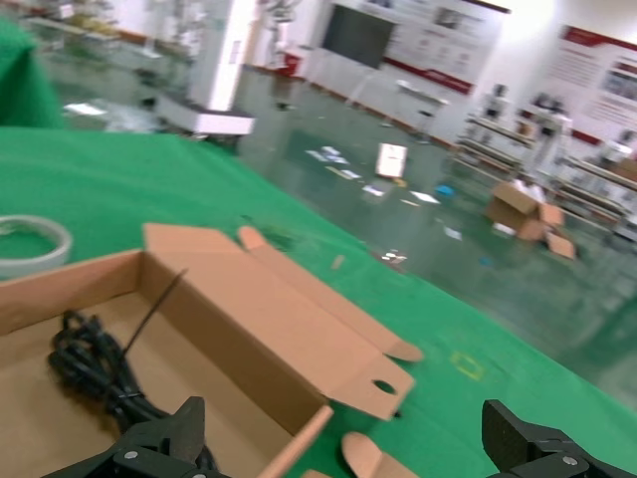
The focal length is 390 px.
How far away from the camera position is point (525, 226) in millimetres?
3746

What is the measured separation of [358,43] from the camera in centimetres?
595.6

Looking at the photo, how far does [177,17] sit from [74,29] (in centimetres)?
134.1

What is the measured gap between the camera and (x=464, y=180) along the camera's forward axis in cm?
507.2

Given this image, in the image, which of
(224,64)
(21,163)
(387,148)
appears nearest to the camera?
(21,163)

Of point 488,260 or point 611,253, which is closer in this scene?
point 488,260

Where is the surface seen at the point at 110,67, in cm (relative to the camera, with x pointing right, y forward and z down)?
(-224.9, 414.0, -187.1)

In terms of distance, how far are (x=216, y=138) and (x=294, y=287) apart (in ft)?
9.638

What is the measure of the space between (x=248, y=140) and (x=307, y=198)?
1141 mm

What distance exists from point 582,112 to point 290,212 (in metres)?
5.934

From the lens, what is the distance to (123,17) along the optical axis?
497.6 cm

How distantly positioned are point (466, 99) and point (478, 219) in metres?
2.624

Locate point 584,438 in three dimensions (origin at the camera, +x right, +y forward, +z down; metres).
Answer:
(0.312, 0.455, 0.233)

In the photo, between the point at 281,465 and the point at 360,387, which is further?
the point at 360,387

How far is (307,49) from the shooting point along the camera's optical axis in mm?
6389

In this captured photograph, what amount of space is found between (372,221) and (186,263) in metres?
2.678

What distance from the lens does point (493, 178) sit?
5585 millimetres

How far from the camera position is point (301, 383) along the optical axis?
317 mm

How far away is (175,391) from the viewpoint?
1.060 feet

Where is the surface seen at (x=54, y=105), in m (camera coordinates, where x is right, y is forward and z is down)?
(-0.829, 1.200, -0.425)

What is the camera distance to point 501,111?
18.291 feet

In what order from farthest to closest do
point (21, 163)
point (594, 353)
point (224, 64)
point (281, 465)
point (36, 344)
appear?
point (224, 64)
point (594, 353)
point (21, 163)
point (36, 344)
point (281, 465)

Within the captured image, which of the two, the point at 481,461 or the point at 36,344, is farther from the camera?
the point at 481,461
